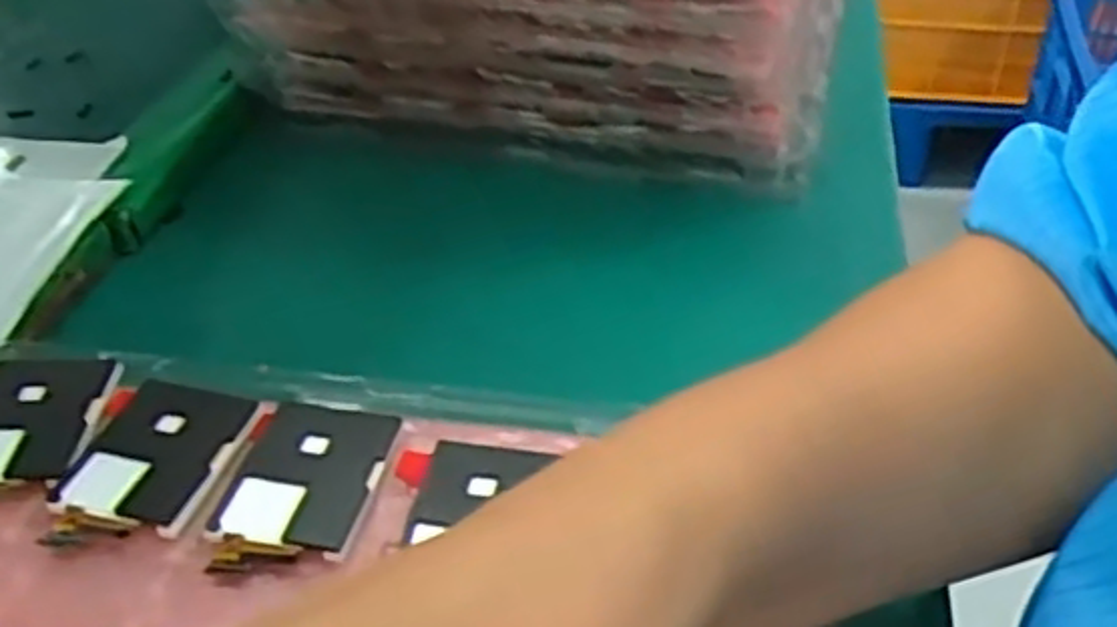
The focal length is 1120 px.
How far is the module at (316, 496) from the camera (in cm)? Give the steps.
Edges: (207, 568), (401, 420)
True size: about 6.1 cm
Size in pixels = sqrt((401 - 207)^2 + (568 - 420)^2) = 244 px
Distance = focal length * true size / size in pixels = 1120 * 6.1 / 244 = 28.0 cm
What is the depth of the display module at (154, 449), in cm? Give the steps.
Edges: (50, 507), (260, 404)
True size: about 6.0 cm
Size in pixels = sqrt((260 - 50)^2 + (507 - 404)^2) = 234 px
Distance = focal length * true size / size in pixels = 1120 * 6.0 / 234 = 28.7 cm
